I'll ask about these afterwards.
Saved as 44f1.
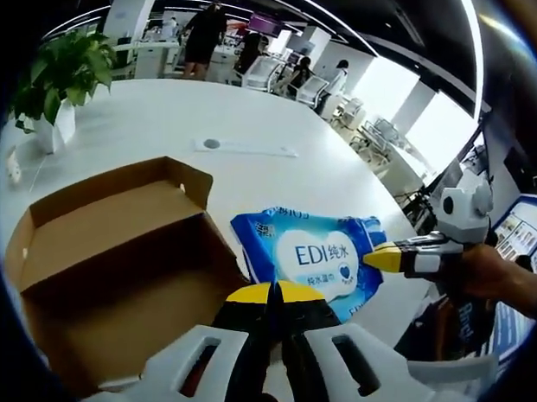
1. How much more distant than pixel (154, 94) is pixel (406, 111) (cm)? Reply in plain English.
I'd say 272.4 cm.
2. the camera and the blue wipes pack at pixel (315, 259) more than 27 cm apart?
No
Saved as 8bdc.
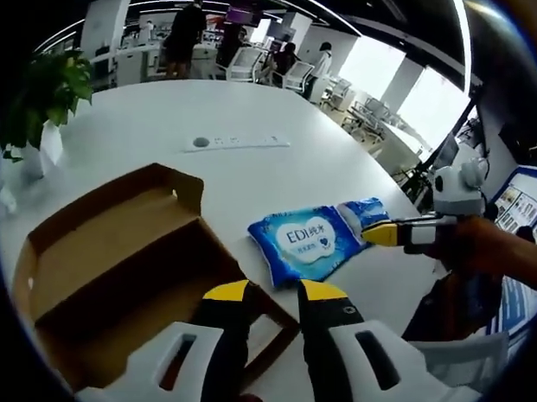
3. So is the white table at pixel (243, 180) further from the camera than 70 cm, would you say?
No
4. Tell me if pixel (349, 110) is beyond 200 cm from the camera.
Yes
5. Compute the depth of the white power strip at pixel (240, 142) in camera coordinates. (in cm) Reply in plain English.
About 44.5 cm from the camera.
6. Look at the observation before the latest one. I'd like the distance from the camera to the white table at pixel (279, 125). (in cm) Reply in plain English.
Close to 63.9 cm.
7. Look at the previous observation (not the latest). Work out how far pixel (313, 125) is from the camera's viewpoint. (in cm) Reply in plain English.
Depth: 81.8 cm.
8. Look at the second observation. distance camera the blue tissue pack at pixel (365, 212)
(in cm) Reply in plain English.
The camera is 32.6 cm from the blue tissue pack at pixel (365, 212).
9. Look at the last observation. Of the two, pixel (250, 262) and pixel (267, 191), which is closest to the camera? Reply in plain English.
Pixel (250, 262) is in front.
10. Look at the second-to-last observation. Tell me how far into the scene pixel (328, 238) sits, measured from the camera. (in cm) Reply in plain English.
That's 17.2 cm.
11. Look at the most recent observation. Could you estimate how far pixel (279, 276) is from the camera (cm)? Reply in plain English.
The depth is 22.0 cm.
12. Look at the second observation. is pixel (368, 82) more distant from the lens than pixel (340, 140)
Yes
